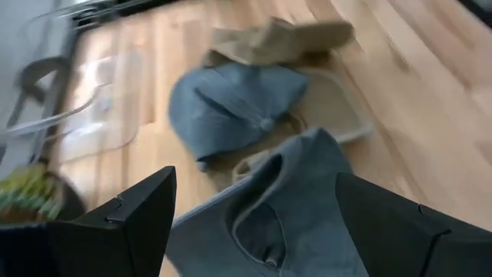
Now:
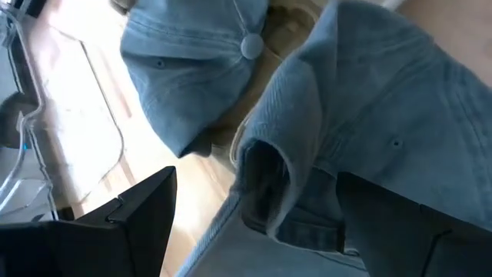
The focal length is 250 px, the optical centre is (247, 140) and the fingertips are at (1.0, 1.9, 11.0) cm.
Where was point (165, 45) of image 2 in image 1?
[222, 98]
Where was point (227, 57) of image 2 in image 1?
[251, 122]
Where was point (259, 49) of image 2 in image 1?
[270, 128]
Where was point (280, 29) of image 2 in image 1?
[282, 123]
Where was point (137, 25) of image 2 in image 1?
[214, 80]
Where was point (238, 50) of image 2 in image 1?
[259, 122]
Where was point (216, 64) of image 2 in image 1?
[243, 122]
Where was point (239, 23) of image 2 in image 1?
[267, 110]
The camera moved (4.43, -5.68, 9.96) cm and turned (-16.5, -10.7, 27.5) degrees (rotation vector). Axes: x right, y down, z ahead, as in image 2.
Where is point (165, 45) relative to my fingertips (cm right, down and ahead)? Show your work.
Match in image 1: (222, 98)
Lens distortion: small
Without the rotation = (222, 98) rotated by (16.5, 10.7, -27.5) degrees = (231, 28)
Parallax in x = 231 - 165 = 66 px
Pixels from centre = 231 - 247 = -16 px
Depth = (focal length * move right - pixels from centre * move ahead) / parallax = (250 * 4.43 - (-16) * 9.96) / 66 = (1107.5 - (-159.36)) / 66 = 1266.86 / 66 = 19.2 cm
Right of the camera = (x - centre x) * depth / focal length = (165 - 247) * 19.2 / 250 = -6.3 cm
Down from the camera = (y - centre y) * depth / focal length = (45 - 140) * 19.2 / 250 = -7.3 cm
Offset = (right, down, depth) - fingertips = (-6.3, -7.3, 19.2) - (1.0, 1.9, 11.0) = (-7.3, -9.2, 8.2) cm
Is that point where the fingertips would close? no
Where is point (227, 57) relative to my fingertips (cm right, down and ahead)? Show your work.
Match in image 1: (251, 122)
Lens distortion: small
Without the rotation = (251, 122) rotated by (16.5, 10.7, -27.5) degrees = (271, 36)
Parallax in x = 271 - 227 = 44 px
Pixels from centre = 271 - 247 = 24 px
Depth = (focal length * move right - pixels from centre * move ahead) / parallax = (250 * 4.43 - 24 * 9.96) / 44 = (1107.5 - 239.04) / 44 = 868.46 / 44 = 19.7 cm
Right of the camera = (x - centre x) * depth / focal length = (227 - 247) * 19.7 / 250 = -1.6 cm
Down from the camera = (y - centre y) * depth / focal length = (57 - 140) * 19.7 / 250 = -6.5 cm
Offset = (right, down, depth) - fingertips = (-1.6, -6.5, 19.7) - (1.0, 1.9, 11.0) = (-2.6, -8.4, 8.7) cm
Is that point where the fingertips would close? no
